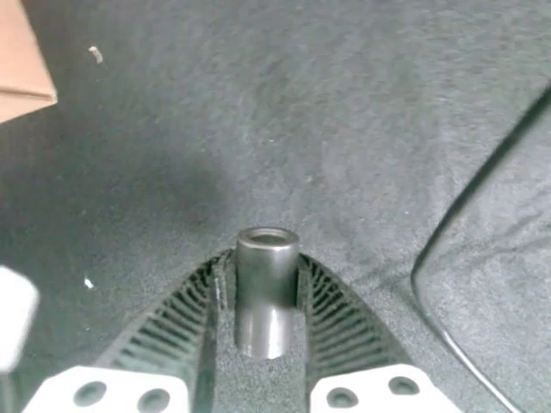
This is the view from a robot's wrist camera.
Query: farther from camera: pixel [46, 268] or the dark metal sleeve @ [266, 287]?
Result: The farther one is pixel [46, 268].
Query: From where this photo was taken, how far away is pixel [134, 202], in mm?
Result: 174mm, roughly.
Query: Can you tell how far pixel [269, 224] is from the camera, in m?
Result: About 0.169m from the camera.
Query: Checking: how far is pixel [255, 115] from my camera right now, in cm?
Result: I'd say 16.1cm.
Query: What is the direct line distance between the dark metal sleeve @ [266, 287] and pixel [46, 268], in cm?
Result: That's roughly 13.0cm.
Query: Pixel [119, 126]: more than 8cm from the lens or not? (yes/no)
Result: Yes
